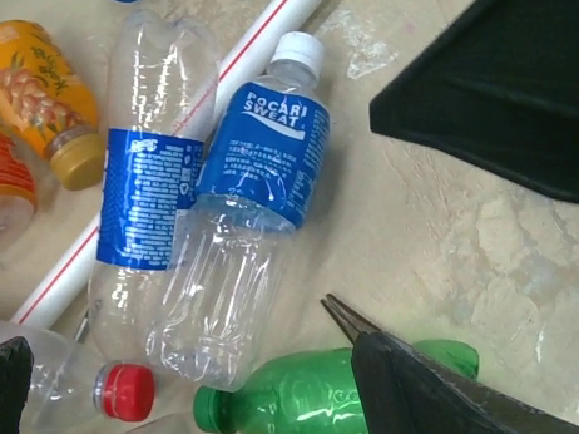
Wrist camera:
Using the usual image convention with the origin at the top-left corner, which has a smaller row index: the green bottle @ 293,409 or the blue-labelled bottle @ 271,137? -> The blue-labelled bottle
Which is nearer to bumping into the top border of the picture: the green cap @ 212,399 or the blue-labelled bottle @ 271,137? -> The blue-labelled bottle
